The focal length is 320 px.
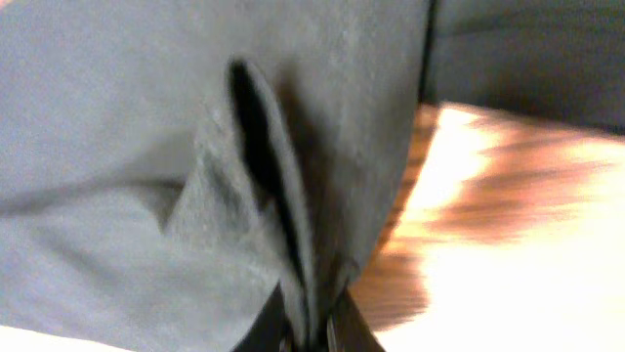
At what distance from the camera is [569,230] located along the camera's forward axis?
0.10 metres

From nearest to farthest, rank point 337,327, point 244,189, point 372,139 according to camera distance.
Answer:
point 337,327 → point 372,139 → point 244,189

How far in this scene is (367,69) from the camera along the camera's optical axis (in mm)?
106

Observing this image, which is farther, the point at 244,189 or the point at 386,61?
the point at 244,189

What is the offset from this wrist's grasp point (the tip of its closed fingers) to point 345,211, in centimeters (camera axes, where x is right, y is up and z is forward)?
(1.3, 2.1, 2.2)

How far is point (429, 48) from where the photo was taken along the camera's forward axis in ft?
0.32

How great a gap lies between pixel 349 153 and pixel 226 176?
2.24 inches

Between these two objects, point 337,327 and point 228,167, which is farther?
point 228,167

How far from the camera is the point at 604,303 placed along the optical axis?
9.7cm

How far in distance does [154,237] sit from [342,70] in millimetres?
128

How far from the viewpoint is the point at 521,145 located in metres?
0.10

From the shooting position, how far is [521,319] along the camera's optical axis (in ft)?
0.35

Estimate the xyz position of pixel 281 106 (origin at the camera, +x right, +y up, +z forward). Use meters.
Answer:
(-0.011, 0.026, 0.122)

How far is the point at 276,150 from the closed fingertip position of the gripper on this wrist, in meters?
0.06

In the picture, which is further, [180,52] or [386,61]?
[180,52]

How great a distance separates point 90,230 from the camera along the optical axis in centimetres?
18.8

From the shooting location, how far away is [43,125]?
0.19m

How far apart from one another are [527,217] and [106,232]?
0.673 feet

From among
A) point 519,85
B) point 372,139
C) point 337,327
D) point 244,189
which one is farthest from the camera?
point 244,189

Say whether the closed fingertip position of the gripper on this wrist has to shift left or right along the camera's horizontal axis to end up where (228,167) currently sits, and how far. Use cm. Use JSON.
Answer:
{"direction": "left", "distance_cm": 3.5}

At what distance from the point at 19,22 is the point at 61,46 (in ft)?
0.12

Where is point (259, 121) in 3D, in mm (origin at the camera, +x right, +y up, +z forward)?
(-20, 21, 127)

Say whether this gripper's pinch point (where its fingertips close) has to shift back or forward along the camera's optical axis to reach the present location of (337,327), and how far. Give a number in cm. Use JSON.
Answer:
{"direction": "back", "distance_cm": 3.3}

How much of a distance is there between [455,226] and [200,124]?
0.364 ft

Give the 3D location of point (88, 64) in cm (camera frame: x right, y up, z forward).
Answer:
(-11.3, 5.7, 16.1)

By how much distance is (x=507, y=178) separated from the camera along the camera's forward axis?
100 mm
